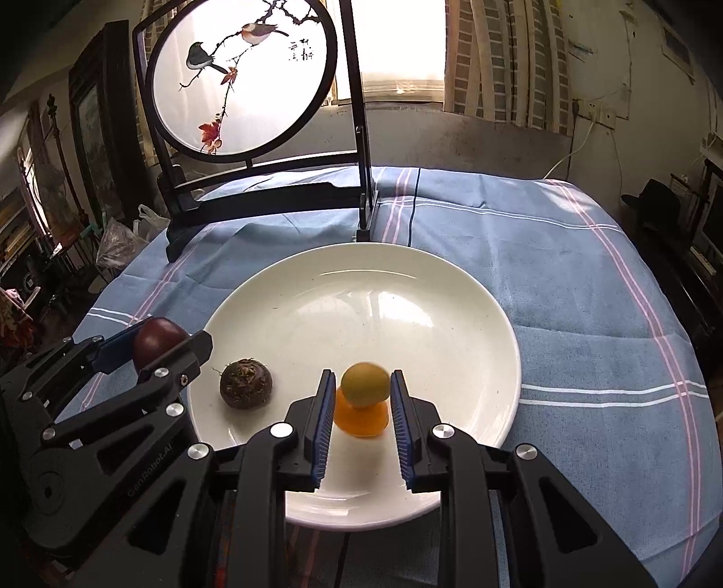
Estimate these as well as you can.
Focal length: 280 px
In terms of distance from the camera, by what margin does the spot at pixel (429, 110) exceed the spot at pixel (316, 330)?
53.1 centimetres
quick q: the spot at pixel (286, 149) under 70 centimetres from the cam? Write 1 for yes and 0 for no.
0
Tell me how far into the scene the spot at pixel (285, 202) sits, measured from the camera.
37.9 centimetres
How far is the spot at pixel (515, 397) from me, looking through this camera?
15.1 centimetres
From this vantage point, how far off is the spot at pixel (488, 90)?
54.6 centimetres
the depth at the spot at pixel (213, 145)?
31.7 centimetres
